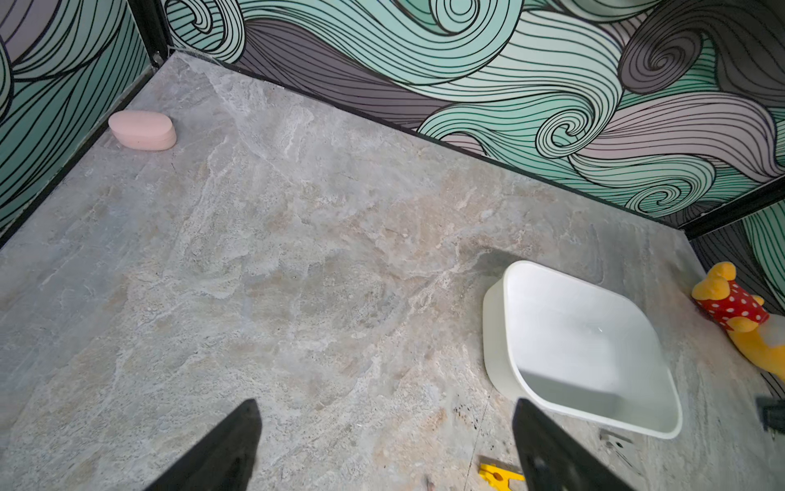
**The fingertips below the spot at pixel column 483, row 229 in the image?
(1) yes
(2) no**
(1) yes

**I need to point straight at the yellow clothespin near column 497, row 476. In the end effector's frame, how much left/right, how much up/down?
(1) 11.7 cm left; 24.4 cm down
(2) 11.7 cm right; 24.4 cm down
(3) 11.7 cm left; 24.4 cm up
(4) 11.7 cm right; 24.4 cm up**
(2) 11.7 cm right; 24.4 cm down

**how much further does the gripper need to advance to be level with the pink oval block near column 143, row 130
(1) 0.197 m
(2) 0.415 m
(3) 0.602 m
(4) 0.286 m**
(4) 0.286 m

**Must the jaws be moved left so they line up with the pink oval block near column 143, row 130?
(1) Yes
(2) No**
(1) Yes

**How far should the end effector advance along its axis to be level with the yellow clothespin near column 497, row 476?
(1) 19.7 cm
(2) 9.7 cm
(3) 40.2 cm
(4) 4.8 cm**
(2) 9.7 cm

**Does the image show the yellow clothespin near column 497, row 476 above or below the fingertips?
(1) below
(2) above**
(1) below

